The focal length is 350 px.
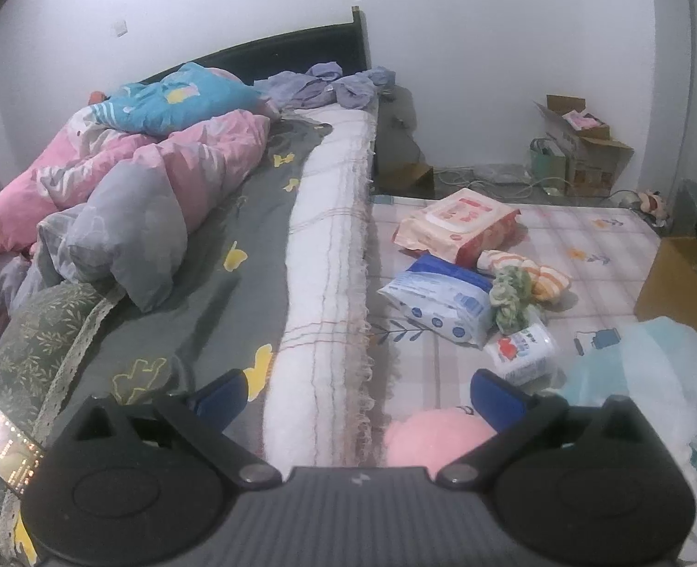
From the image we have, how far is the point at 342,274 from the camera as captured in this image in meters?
0.389

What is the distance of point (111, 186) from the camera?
0.407 meters

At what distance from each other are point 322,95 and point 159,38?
4.166ft

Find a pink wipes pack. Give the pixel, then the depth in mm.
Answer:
(458,222), 472 mm

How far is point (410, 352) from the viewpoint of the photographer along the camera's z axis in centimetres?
37.3

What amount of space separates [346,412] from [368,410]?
0.170 ft

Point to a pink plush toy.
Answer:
(433, 439)

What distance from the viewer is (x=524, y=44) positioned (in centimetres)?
137.2

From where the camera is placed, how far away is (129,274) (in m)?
0.412

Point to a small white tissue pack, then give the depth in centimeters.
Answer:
(525, 351), 29.1 centimeters

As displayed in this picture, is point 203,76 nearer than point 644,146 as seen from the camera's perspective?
Yes

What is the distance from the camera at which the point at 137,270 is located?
0.417 meters

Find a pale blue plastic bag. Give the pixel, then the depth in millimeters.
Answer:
(652, 374), 193 millimeters

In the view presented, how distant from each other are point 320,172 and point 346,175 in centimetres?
8.9

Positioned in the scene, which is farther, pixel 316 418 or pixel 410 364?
pixel 410 364

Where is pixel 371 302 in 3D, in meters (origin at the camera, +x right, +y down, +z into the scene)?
(0.029, 0.024, 0.438)

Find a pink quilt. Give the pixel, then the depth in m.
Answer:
(148, 171), 0.445 m

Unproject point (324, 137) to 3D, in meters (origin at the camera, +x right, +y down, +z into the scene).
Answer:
(-0.073, -0.433, 0.967)

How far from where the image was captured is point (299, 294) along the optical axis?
382mm

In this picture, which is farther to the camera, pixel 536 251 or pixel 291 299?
pixel 536 251

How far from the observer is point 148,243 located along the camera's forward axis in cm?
42.3

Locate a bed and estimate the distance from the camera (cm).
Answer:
(218, 263), 50.8 cm

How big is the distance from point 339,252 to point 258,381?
192 mm
